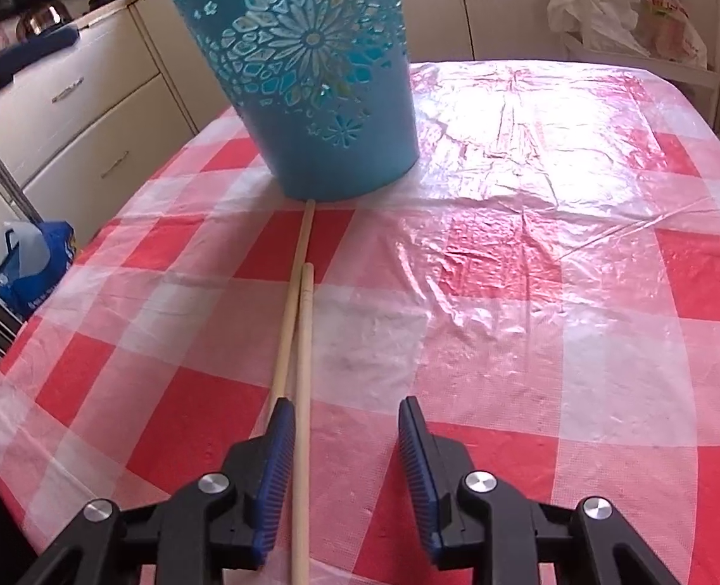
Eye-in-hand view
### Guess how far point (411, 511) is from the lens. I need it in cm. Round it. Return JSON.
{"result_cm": 11}

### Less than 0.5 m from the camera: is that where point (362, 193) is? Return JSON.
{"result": true}

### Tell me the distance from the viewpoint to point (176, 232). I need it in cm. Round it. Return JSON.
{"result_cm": 25}

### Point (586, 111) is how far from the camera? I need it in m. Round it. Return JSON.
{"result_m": 0.24}

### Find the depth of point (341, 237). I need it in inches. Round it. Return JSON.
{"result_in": 8}

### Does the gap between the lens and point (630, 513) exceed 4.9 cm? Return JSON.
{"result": true}

